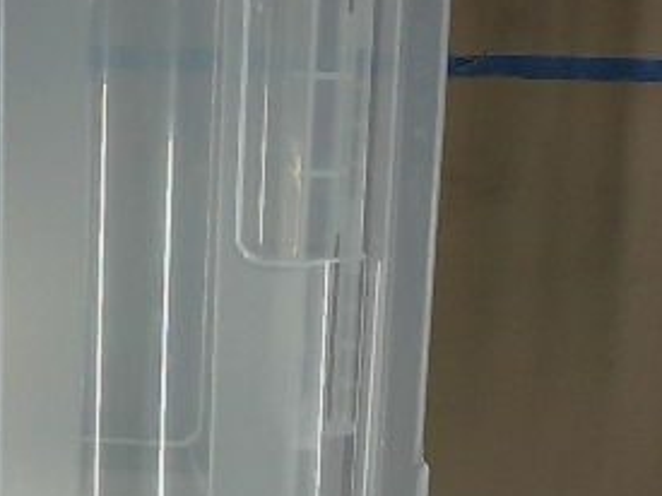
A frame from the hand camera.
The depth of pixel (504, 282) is 19.4 in.
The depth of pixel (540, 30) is 18.7 in.
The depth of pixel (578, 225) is 19.3 in.
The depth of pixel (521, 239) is 19.3 in.
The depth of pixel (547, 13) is 18.7 in.
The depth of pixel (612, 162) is 19.2 in.
